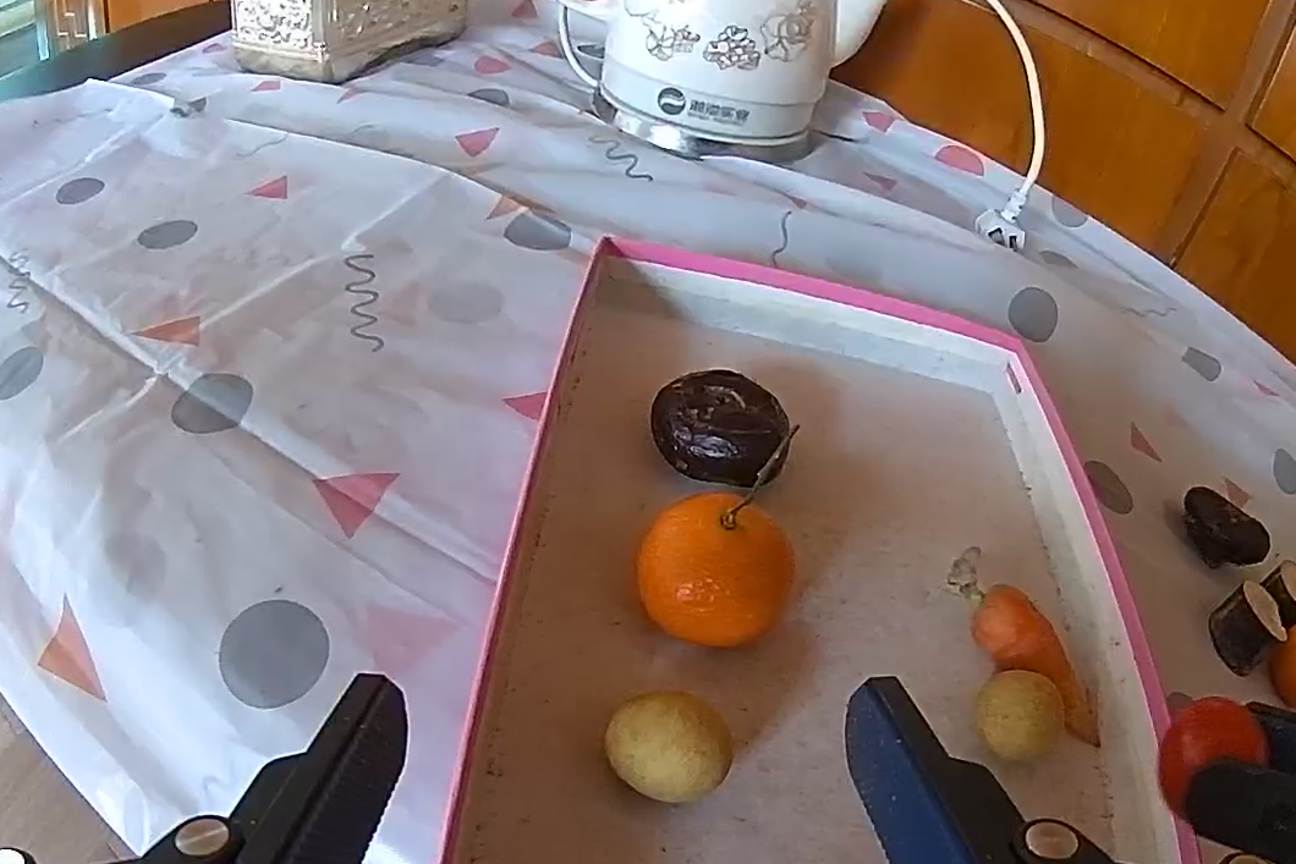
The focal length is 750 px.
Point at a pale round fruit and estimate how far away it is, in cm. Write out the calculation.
Location: (666, 743)
Opposite edges: (604, 747), (731, 747)
Size in pixels = 731 - 604 = 127 px
Real size ≈ 2.8 cm
Depth = focal length * real size / size in pixels = 750 * 2.8 / 127 = 16.5 cm
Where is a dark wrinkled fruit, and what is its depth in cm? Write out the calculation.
Location: (714, 423)
Opposite edges: (650, 412), (784, 439)
Size in pixels = sqrt((784 - 650)^2 + (439 - 412)^2) = 137 px
Real size ≈ 4.3 cm
Depth = focal length * real size / size in pixels = 750 * 4.3 / 137 = 23.5 cm
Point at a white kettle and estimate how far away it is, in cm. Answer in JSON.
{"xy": [728, 15], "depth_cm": 37.3}
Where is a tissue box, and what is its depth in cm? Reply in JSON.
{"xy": [327, 4], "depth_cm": 41.3}
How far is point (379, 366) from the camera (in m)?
0.26
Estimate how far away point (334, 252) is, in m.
0.31
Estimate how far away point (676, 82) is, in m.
0.41
